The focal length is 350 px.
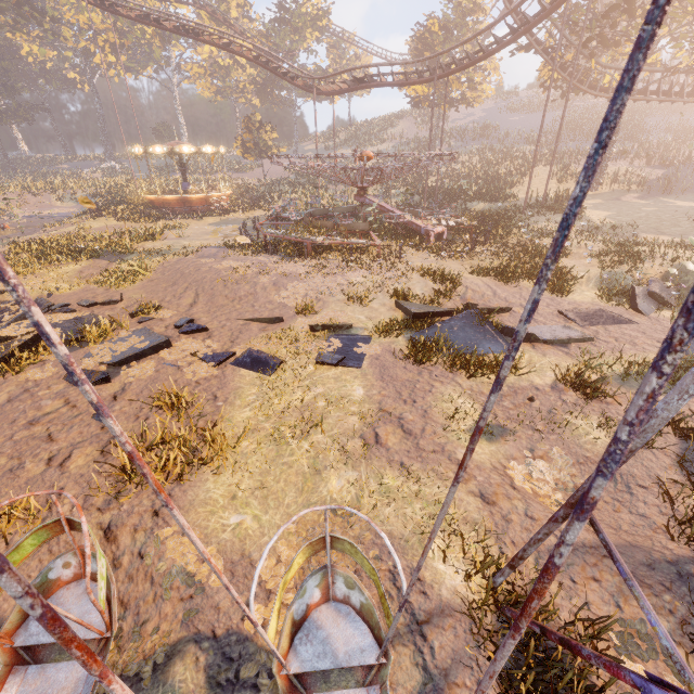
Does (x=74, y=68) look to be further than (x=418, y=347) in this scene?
Yes

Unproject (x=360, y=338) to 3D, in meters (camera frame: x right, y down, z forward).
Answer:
(0.35, -0.21, 9.02)

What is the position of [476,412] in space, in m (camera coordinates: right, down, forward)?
(2.43, 1.23, 6.51)

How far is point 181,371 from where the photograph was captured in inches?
307

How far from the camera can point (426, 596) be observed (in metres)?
3.71

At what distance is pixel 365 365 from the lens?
7902 millimetres

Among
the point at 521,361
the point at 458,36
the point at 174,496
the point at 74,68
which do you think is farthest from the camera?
the point at 74,68

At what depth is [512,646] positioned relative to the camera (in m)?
1.00

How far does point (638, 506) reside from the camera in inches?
196

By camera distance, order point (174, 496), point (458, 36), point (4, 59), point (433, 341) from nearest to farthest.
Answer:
point (174, 496)
point (433, 341)
point (458, 36)
point (4, 59)

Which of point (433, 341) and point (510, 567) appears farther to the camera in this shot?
point (433, 341)

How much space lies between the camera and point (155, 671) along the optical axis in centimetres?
340

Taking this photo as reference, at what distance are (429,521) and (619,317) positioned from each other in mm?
9230

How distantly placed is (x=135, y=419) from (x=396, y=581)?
527 centimetres

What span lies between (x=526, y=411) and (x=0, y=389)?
10730 mm

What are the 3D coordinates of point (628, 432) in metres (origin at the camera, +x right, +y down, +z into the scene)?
(0.50, 0.15, 0.61)

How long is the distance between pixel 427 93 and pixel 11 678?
54379mm

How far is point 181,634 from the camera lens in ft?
11.8

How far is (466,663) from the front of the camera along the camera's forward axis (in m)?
3.24

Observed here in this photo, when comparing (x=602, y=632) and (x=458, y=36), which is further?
(x=458, y=36)

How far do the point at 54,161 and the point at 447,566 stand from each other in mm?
89993

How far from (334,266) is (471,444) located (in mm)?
13165

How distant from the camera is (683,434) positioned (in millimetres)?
5828
